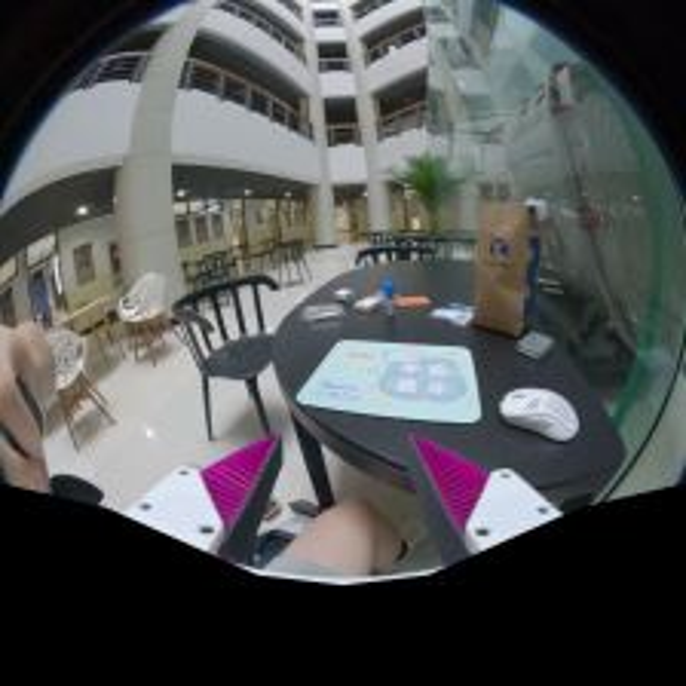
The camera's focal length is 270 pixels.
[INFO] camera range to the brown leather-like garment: no brown leather-like garment in this image
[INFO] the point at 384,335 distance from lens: 22.2 inches
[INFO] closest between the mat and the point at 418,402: the point at 418,402
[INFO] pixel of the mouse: 540,411
